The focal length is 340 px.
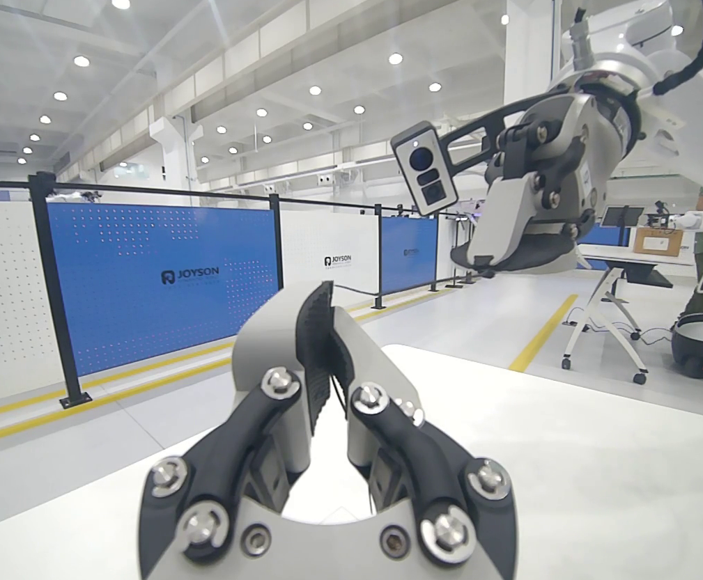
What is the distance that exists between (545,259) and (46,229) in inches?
77.36

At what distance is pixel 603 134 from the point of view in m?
0.218

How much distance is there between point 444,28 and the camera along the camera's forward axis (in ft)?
14.306

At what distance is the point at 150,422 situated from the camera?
1.430 metres

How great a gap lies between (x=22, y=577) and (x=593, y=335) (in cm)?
309.3

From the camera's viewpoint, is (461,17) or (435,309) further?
(461,17)

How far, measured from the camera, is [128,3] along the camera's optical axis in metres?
3.410

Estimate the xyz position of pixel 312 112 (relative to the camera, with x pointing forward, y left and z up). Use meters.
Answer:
(5.391, 0.622, 2.841)

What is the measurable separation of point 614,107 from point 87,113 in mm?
7025

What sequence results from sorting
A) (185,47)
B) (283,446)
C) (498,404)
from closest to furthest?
(283,446)
(498,404)
(185,47)

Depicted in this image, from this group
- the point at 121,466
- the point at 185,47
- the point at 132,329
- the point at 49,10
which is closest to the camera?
the point at 121,466

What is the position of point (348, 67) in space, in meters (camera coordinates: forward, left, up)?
(4.874, 0.043, 3.200)

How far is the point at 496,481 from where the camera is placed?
6.9cm

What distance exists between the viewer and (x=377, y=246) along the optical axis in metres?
3.422

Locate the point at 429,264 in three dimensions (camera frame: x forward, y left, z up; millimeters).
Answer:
(4103, -931, 297)

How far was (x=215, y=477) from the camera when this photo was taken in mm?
66

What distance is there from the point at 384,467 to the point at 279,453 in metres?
0.029

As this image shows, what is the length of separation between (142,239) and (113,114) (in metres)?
4.793

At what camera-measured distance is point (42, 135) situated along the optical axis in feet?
16.456

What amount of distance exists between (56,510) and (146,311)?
1776 mm

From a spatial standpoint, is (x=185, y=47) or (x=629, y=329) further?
(x=185, y=47)

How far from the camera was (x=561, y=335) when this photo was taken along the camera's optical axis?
8.414ft

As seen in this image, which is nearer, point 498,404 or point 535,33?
point 498,404
